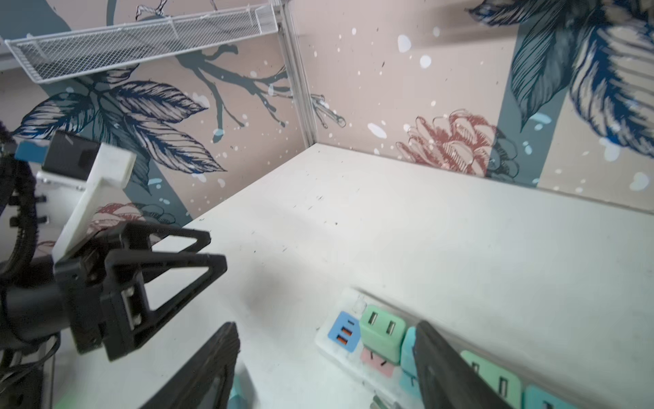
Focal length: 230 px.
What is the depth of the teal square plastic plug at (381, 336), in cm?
23.0
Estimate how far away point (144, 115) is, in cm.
51.5
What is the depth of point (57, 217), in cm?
17.1
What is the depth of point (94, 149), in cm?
17.6
